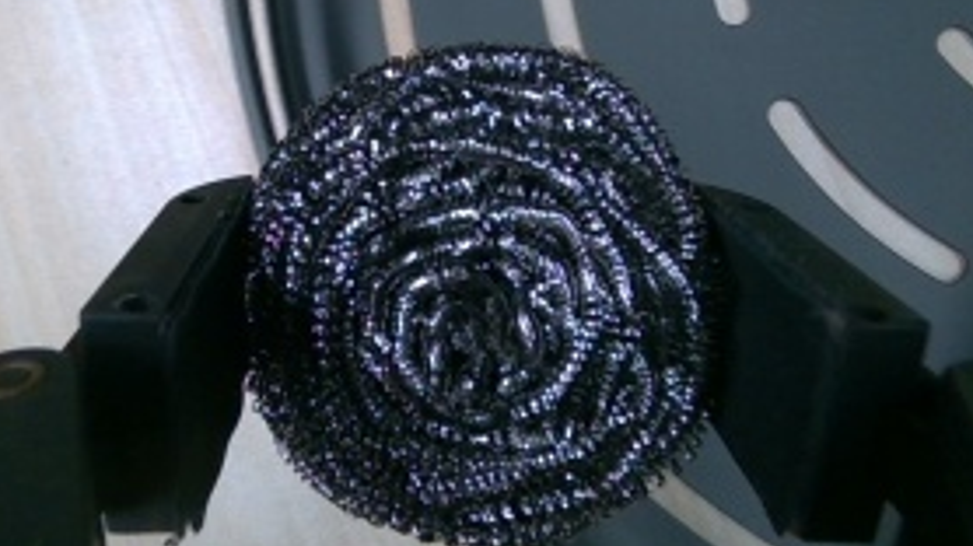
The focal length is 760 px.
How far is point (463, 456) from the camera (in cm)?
6.9
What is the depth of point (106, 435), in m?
0.065
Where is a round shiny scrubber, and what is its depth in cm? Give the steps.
Position in the image: (477, 229)
Edge pixels: (481, 47), (481, 544)
Size in pixels = 544 − 47 = 497 px
True size ≈ 4.8 cm
Distance = focal length × true size / size in pixels = 760 × 4.8 / 497 = 7.3 cm
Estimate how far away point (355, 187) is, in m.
0.072
